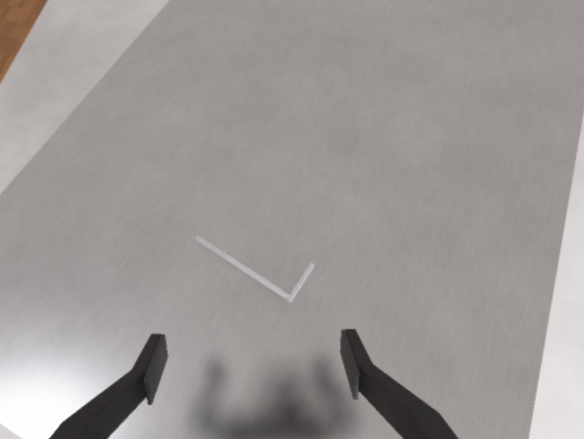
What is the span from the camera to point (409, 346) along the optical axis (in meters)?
0.249

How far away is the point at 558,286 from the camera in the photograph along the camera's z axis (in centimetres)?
27.0

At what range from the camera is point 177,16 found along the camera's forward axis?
0.381 m

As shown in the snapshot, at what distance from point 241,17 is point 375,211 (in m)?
0.253

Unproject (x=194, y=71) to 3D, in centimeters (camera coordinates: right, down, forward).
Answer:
(-9.5, -14.4, 34.9)

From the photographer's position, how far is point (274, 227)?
282mm

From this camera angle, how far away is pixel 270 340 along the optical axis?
0.816 feet

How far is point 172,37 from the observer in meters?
0.368

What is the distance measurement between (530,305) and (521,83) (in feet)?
0.660

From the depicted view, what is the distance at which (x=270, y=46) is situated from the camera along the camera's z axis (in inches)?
14.28

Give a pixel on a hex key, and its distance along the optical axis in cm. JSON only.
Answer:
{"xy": [255, 274], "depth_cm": 26.3}

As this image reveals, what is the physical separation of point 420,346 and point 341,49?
0.274 m

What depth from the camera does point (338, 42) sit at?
0.365 metres

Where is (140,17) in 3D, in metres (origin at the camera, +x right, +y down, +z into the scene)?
(-0.164, -0.218, 0.384)
